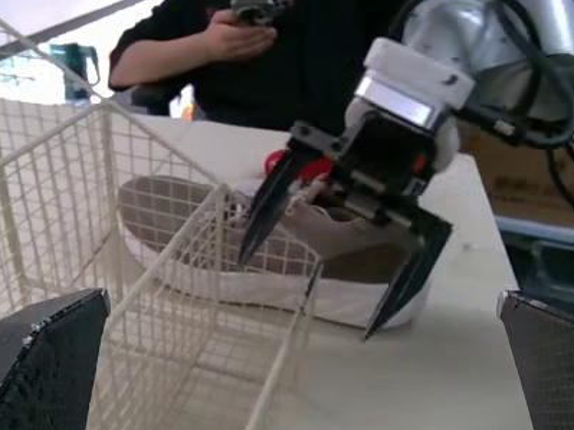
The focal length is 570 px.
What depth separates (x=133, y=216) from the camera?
0.464m

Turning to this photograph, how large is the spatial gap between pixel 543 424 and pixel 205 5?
4.126ft

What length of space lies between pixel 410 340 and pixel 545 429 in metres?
0.364

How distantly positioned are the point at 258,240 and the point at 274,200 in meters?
0.030

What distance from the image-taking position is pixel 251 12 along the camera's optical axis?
1065 mm

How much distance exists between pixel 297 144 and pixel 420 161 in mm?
67

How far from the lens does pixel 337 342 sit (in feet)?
1.408

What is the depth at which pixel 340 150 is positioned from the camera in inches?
12.41

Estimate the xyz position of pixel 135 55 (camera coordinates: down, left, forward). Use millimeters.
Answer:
(-320, 305, 1152)

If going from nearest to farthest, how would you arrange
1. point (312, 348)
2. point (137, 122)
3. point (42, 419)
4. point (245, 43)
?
point (42, 419), point (137, 122), point (312, 348), point (245, 43)

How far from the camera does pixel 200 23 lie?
1.231 meters

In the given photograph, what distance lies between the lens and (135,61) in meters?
1.148

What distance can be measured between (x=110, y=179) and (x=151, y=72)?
869 mm

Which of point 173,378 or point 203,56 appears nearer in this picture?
point 173,378

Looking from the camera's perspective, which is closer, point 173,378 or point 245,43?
point 173,378

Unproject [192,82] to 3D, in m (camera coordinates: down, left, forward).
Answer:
(-0.277, 0.201, 1.207)

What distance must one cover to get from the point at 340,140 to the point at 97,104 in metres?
0.133

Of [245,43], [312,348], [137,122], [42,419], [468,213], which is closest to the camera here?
[42,419]

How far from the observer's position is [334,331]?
440 mm

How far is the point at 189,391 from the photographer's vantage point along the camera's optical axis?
0.370m

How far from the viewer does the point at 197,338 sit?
15.90 inches

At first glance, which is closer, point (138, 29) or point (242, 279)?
point (242, 279)

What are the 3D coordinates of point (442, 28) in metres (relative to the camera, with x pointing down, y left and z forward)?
(-0.100, -0.083, 0.320)
